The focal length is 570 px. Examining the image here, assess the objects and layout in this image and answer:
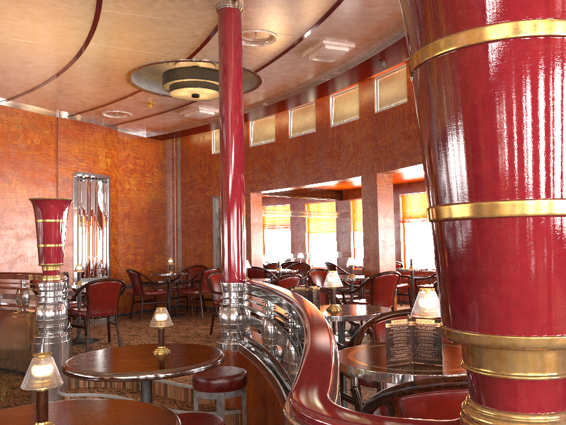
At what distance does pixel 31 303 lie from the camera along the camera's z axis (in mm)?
8149

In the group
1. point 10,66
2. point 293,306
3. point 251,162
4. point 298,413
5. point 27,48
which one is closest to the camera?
point 298,413

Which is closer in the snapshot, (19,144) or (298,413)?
(298,413)

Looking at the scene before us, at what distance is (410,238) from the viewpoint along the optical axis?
419 inches

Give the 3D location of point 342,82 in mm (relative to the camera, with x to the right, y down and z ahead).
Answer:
(742, -1623, 7051)

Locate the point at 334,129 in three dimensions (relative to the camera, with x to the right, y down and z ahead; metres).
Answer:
(0.75, -1.20, 8.17)

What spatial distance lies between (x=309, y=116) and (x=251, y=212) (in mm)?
2030

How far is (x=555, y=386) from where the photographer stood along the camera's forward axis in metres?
0.76

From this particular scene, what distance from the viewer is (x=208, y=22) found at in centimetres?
523

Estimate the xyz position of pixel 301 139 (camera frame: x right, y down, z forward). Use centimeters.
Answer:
(29, -113, 881)

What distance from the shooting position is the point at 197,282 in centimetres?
970

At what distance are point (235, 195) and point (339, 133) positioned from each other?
12.2 feet

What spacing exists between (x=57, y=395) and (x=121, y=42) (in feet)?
11.2

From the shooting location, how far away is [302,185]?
345 inches

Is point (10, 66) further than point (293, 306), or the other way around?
point (10, 66)

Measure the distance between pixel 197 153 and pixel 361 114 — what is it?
4.02m

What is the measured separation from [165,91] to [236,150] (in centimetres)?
338

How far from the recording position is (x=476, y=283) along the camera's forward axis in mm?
758

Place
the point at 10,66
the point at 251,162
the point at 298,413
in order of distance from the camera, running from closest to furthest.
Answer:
1. the point at 298,413
2. the point at 10,66
3. the point at 251,162

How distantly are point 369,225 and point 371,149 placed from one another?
3.30 feet

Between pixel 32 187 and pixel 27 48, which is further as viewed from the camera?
pixel 32 187

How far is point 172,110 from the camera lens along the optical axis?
28.0 feet

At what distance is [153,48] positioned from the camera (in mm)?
5902
